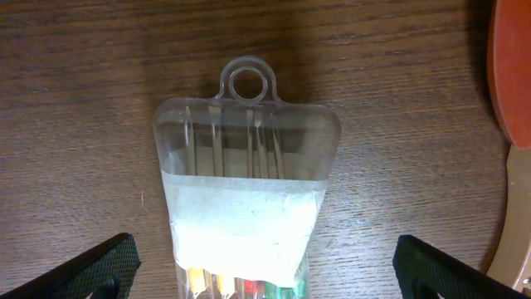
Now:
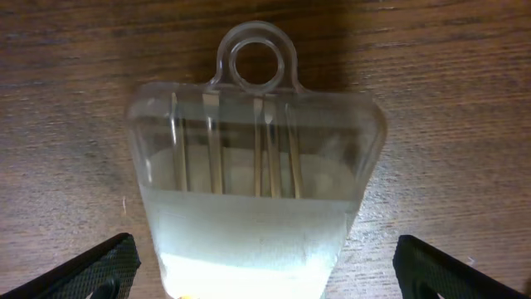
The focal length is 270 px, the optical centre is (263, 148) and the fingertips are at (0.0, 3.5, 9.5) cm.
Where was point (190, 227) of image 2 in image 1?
[200, 204]
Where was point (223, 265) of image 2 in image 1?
[224, 232]
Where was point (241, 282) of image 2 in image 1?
[238, 250]
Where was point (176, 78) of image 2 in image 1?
[188, 95]
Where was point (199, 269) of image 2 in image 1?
[205, 239]
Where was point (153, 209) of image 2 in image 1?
[172, 191]
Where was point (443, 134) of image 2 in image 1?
[395, 137]
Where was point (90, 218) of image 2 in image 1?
[113, 209]
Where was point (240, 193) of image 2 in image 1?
[237, 176]
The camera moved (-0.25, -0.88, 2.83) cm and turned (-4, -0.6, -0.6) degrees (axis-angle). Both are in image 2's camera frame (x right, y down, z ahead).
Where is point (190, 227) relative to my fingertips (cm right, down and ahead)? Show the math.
Match in image 1: (200, 204)
Lens distortion: small
Without the rotation = (200, 204) rotated by (4, 0.6, 0.6) degrees = (203, 184)
Disparity in y = 184 - 227 = -43 px
Pixels from centre = 184 - 148 = 36 px
Depth = (focal length * move down - pixels from centre * move ahead) / disparity = (270 * (-0.88) - 36 * 2.83) / (-43) = (-237.6 - 101.88) / (-43) = -339.48 / (-43) = 7.9 cm
Right of the camera = (x - centre x) * depth / focal length = (190 - 263) * 7.9 / 270 = -2.1 cm
Down from the camera = (y - centre y) * depth / focal length = (227 - 148) * 7.9 / 270 = 2.3 cm
Offset = (right, down, depth) - fingertips = (-2.1, 2.3, 7.9) - (0.0, 3.5, 9.5) = (-2.1, -1.2, -1.6) cm
Would closing now pinch that exact spot? maybe
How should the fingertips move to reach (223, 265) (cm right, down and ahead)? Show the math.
Match in image 1: (224, 232)
Lens distortion: small
Without the rotation = (224, 232) rotated by (4, 0.6, 0.6) degrees = (227, 211)
Disparity in y = 211 - 265 = -54 px
Pixels from centre = 211 - 148 = 63 px
Depth = (focal length * move down - pixels from centre * move ahead) / disparity = (270 * (-0.88) - 63 * 2.83) / (-54) = (-237.6 - 178.29) / (-54) = -415.89 / (-54) = 7.7 cm
Right of the camera = (x - centre x) * depth / focal length = (223 - 263) * 7.7 / 270 = -1.1 cm
Down from the camera = (y - centre y) * depth / focal length = (265 - 148) * 7.7 / 270 = 3.3 cm
Offset = (right, down, depth) - fingertips = (-1.1, 3.3, 7.7) - (0.0, 3.5, 9.5) = (-1.1, -0.2, -1.8) cm
Would closing now pinch that exact spot? yes
